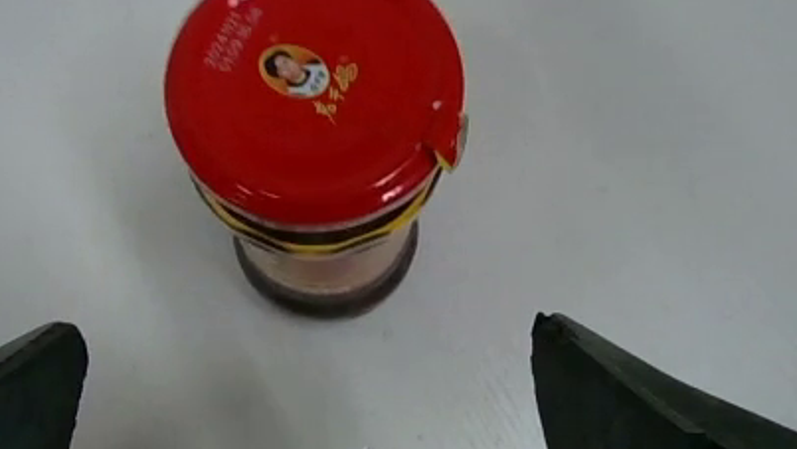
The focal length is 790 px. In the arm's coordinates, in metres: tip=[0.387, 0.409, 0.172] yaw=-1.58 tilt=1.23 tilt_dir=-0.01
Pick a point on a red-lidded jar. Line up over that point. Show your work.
Red-lidded jar: at (313, 93)
Where the gripper would land: (318, 423)
Offset right in the picture ≈ 0.001 m
Offset up in the picture ≈ 0.052 m
Picture right, in the arm's axes = (cos(yaw), sin(yaw)) = (cos(-1.58), sin(-1.58)) = (-0.009, -1.000)
Picture up, in the arm's axes = (-sin(yaw), cos(yaw)) = (1.000, -0.009)
Move = offset right × picture right + offset up × picture up = 0.001 × (-0.009, -1.000) + 0.052 × (1.000, -0.009) = (0.052, -0.001) m
Goal = tip + move = (0.387, 0.409) + (0.052, -0.001) = (0.439, 0.408) m
Distance to move = √(0.052² + (-0.001)²) = 0.052 m
Lined up before moving (within 0.02 m)? 0.052 ≥ 0.02, so no
